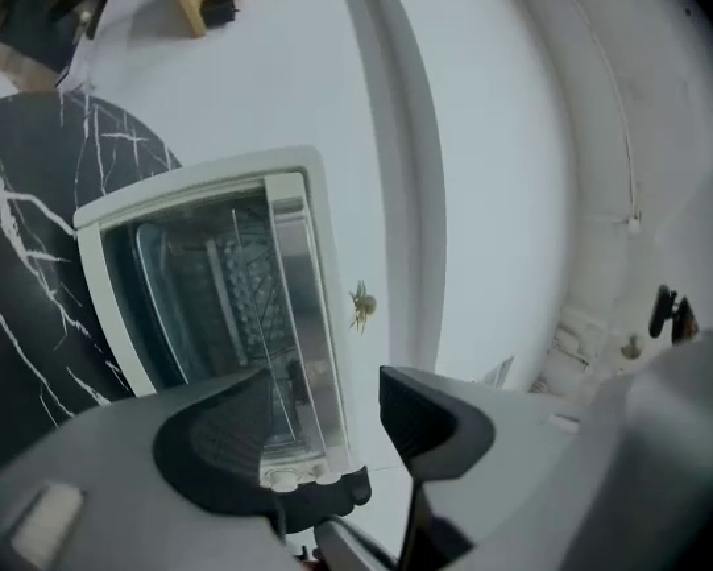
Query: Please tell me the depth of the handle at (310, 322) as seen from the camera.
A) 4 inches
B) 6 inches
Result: B) 6 inches
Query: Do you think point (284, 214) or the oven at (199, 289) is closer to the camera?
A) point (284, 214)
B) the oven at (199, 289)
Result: A) point (284, 214)
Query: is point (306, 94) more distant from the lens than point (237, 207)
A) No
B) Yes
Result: B) Yes
